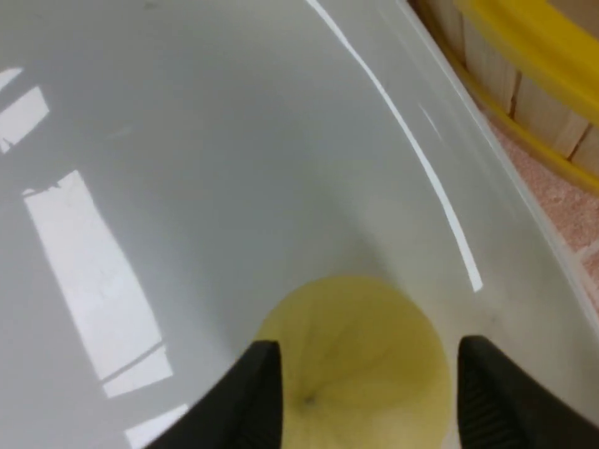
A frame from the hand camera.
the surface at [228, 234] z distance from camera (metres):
0.18
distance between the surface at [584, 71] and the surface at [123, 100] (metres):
0.15
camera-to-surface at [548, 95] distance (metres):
0.11
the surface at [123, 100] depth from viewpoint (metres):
0.20
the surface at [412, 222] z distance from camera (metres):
0.16
